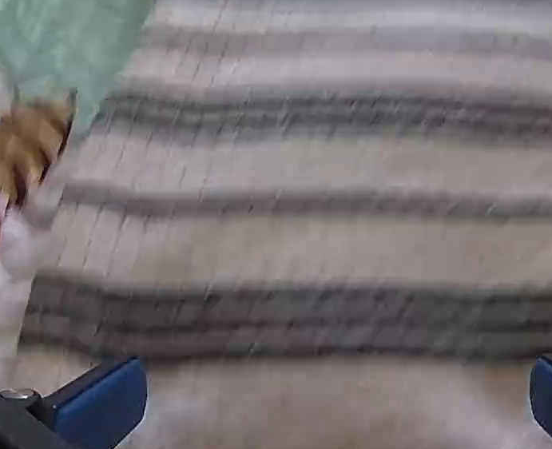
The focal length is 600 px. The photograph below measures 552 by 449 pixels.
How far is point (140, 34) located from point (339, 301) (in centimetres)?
15.1

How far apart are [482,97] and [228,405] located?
145mm

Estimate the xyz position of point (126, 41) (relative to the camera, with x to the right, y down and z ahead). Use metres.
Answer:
(-0.073, -0.087, 0.274)

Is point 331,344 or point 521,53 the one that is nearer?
point 331,344

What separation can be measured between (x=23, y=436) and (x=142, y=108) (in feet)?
0.51

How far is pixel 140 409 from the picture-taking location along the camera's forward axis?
0.424 ft

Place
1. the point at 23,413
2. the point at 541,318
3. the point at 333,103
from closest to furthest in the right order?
1. the point at 23,413
2. the point at 541,318
3. the point at 333,103

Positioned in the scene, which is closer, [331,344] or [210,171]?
[331,344]

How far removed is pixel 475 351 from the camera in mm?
156

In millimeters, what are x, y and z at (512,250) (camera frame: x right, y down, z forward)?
(72, 8, 174)

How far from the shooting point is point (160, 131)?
0.21m

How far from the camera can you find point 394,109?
0.21 metres

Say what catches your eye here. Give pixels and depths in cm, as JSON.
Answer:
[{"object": "cream black-striped knitted sweater", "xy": [475, 177], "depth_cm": 19.1}]

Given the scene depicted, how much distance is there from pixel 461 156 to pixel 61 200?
0.448 ft

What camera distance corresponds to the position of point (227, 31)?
0.25m

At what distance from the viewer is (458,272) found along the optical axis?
171 mm

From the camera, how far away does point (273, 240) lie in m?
0.18

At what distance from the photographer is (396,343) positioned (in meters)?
0.16
